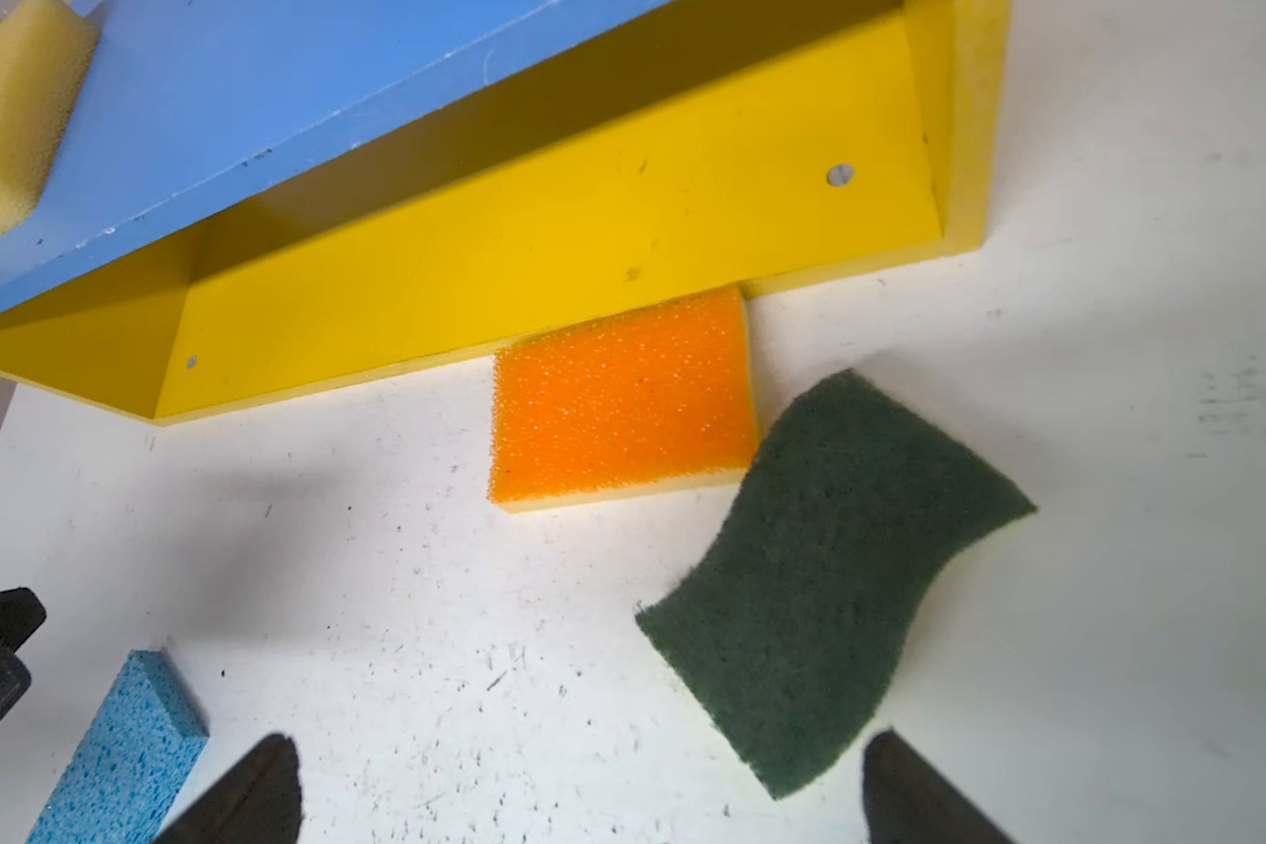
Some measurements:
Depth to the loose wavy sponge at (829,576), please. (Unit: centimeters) Around 19.0 centimeters.
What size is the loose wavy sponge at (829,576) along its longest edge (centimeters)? Estimated 11.0 centimeters.
